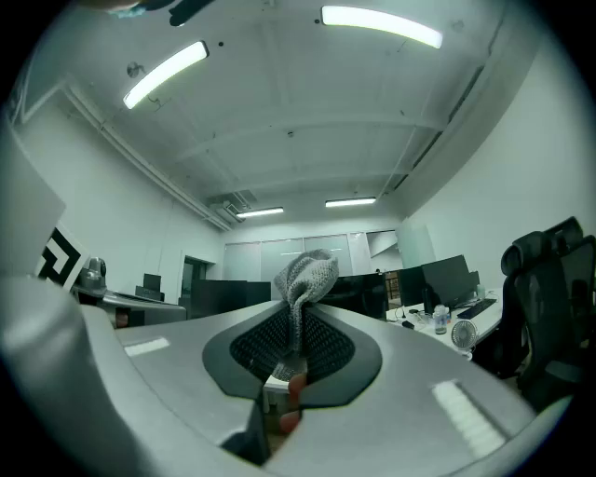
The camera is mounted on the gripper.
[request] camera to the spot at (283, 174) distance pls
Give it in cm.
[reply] The depth is 315.4 cm.
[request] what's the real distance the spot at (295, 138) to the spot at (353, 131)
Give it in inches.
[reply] Just about 42.3 in.
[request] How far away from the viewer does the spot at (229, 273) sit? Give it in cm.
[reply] Its depth is about 364.6 cm.
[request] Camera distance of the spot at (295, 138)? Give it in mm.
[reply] Close to 2303 mm.
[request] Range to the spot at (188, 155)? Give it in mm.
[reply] I'd say 2015 mm.
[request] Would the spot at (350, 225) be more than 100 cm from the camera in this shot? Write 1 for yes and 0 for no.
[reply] 1
